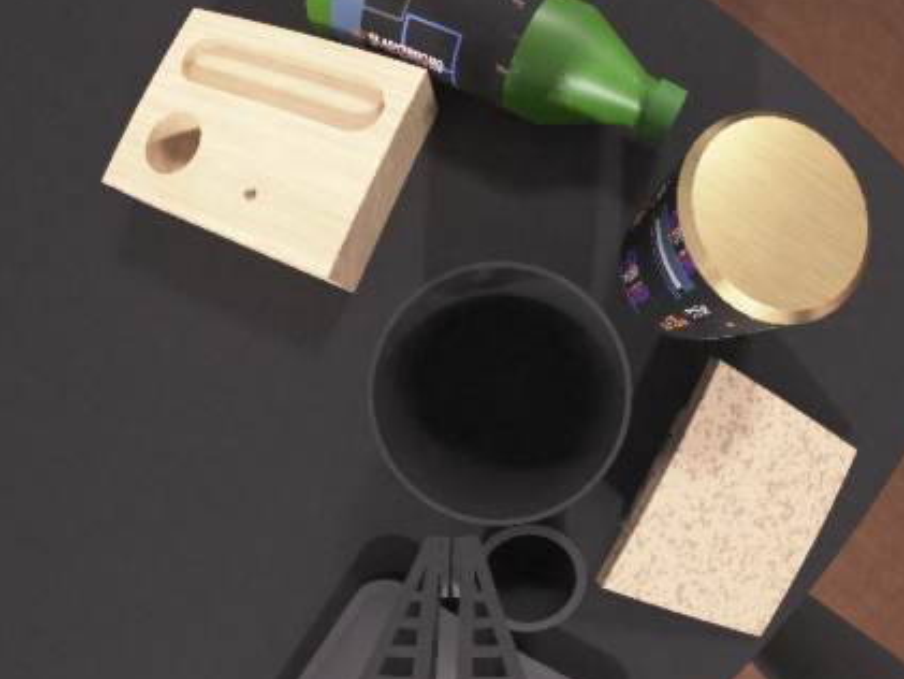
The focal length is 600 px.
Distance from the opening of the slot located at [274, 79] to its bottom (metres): 0.009
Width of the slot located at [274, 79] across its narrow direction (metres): 0.027
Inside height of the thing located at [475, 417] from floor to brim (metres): 0.095
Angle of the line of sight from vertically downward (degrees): 6
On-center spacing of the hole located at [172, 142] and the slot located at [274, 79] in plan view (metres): 0.059
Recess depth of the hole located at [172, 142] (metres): 0.027
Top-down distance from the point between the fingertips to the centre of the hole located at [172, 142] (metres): 0.214
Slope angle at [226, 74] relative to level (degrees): 0
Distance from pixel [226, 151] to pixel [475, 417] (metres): 0.171
